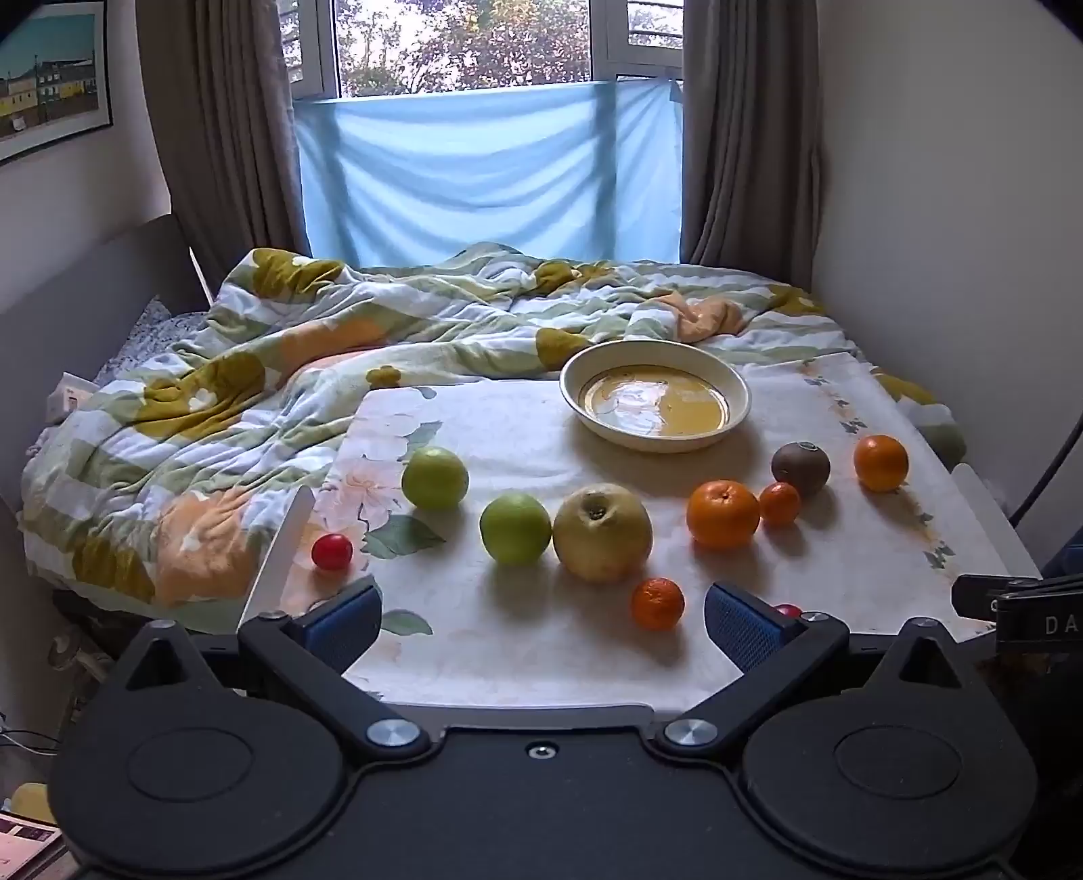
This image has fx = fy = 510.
> If the image were rotated 90 degrees counterclockwise, would the red tomato seen at x=332, y=551 be below or above the large yellow-green apple seen at x=603, y=539?
Below.
> If this image had been mistakenly mirrored left-to-right, on which side of the red tomato seen at x=332, y=551 would the large yellow-green apple seen at x=603, y=539 appear, right or left?
Left.
